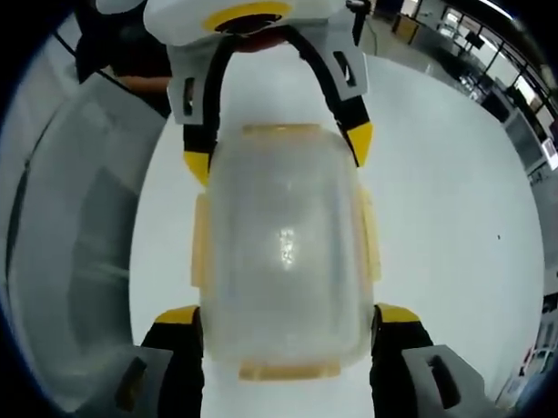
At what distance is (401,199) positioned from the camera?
0.658 feet

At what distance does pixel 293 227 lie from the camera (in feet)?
0.40

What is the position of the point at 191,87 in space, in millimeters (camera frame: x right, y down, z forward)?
(-60, -83, 102)

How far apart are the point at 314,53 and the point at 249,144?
0.09 meters

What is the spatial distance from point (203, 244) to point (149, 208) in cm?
13.6

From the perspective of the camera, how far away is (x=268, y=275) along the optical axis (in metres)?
0.11

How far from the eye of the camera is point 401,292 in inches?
6.43

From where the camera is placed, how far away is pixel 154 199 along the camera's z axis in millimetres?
206

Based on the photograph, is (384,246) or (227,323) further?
(384,246)

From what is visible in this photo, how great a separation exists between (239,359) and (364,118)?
18.0cm

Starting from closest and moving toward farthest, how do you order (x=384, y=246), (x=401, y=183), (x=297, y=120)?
(x=384, y=246) → (x=401, y=183) → (x=297, y=120)

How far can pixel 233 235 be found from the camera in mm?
122

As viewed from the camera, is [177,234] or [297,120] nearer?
[177,234]

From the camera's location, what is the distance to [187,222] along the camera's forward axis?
195 millimetres

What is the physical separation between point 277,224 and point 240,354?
8.8 centimetres

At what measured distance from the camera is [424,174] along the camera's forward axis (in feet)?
0.70

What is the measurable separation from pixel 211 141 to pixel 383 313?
0.16 metres

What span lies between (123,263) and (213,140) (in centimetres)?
21.1

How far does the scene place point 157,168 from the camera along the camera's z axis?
0.22m

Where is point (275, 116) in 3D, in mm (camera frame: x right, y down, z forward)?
(-6, -128, 245)

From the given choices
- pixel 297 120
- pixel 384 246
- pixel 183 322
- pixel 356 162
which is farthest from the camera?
pixel 297 120

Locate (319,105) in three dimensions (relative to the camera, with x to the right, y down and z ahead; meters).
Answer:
(0.060, -0.155, 0.254)
